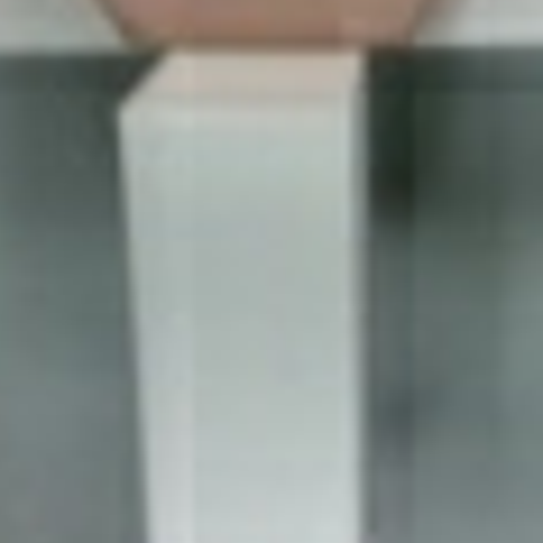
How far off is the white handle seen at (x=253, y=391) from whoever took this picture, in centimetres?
approx. 12.4 centimetres
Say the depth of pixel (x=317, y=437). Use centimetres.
approx. 12.5 centimetres
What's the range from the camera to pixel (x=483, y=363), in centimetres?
approx. 20.4 centimetres
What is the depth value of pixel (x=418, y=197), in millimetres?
approx. 198 millimetres
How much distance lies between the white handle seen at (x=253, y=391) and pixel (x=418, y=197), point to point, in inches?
approx. 3.2 inches
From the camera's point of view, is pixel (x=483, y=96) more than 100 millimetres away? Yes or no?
yes
